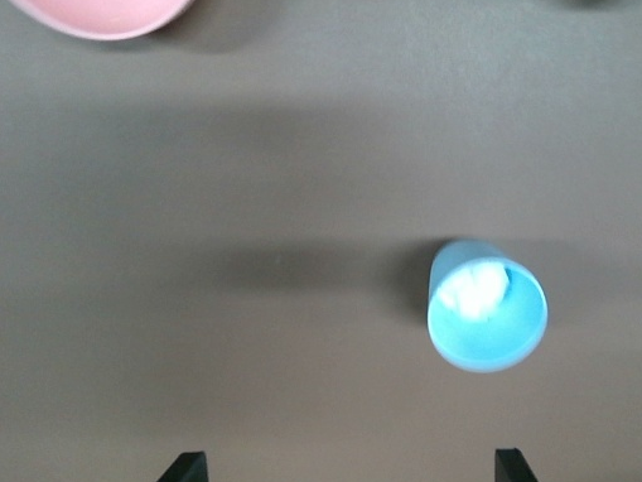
- the paler cup at 486,304 horizontal offset from tool tip: 8.9 cm right
- depth to the paler cup at 486,304: 36.8 cm
- Cam-frame fingertip up/down to face the paler cup at 486,304: up
